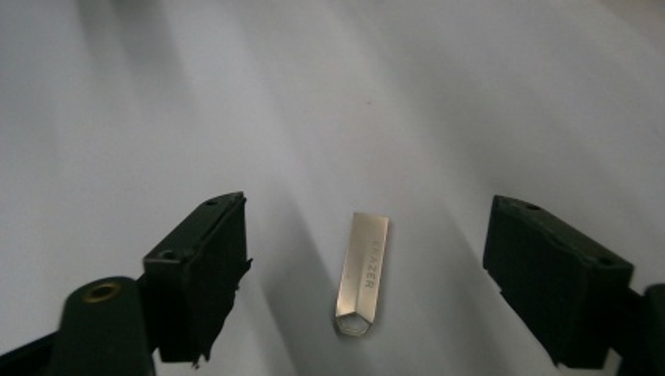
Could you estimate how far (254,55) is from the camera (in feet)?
0.508

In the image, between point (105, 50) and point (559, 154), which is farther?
point (105, 50)

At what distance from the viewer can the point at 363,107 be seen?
138mm

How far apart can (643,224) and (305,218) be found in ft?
0.367

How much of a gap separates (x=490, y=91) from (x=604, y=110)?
0.138 feet

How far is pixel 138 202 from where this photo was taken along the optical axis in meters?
0.129

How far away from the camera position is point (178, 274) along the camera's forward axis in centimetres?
6.0

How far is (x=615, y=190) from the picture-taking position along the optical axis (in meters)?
0.116

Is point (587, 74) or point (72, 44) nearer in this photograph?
point (587, 74)

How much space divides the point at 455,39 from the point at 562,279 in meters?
0.118

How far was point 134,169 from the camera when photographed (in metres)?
0.135

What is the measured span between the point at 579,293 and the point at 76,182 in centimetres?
16.6

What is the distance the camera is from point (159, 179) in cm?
13.2

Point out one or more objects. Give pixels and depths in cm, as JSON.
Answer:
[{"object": "USB stick", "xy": [363, 273], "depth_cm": 10.9}]

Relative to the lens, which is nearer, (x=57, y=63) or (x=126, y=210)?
(x=126, y=210)

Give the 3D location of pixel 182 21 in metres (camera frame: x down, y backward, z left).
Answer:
(-0.083, -0.168, 0.074)

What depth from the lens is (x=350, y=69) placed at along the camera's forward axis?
14.7 cm

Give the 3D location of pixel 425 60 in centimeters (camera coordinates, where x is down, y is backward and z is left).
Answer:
(-5.5, -14.6, -4.0)
